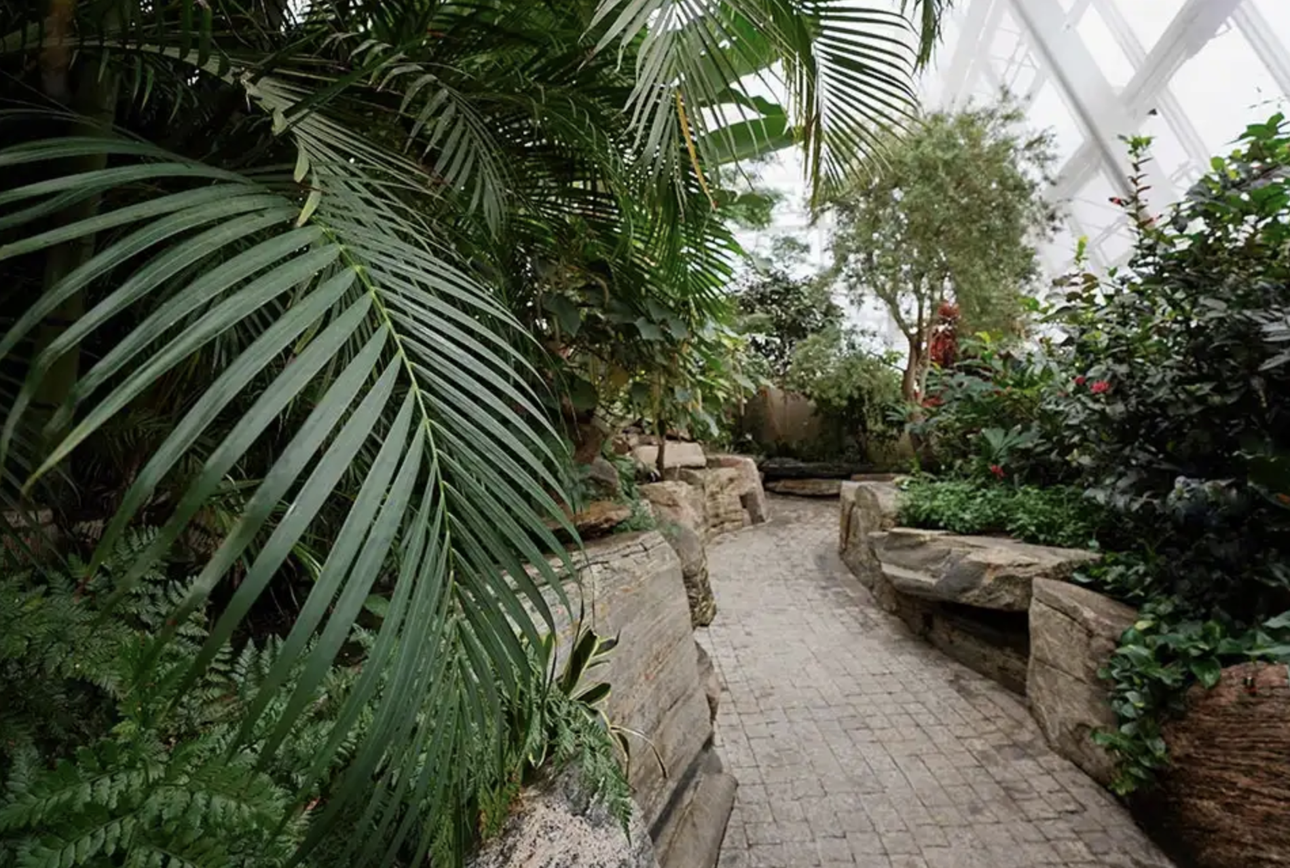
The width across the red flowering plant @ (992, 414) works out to 1.02 metres.
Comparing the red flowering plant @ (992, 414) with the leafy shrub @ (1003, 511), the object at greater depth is the red flowering plant.
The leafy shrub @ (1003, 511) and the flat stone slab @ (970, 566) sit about 0.63 metres from each other.
